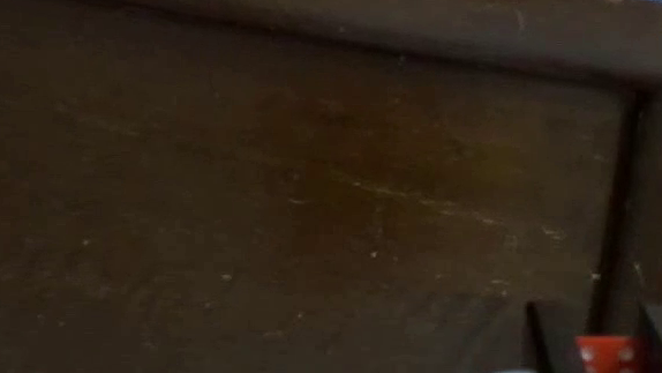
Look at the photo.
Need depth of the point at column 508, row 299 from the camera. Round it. roughly 13 inches
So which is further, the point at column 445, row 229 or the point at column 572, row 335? the point at column 445, row 229
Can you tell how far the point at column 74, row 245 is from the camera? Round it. roughly 12 inches
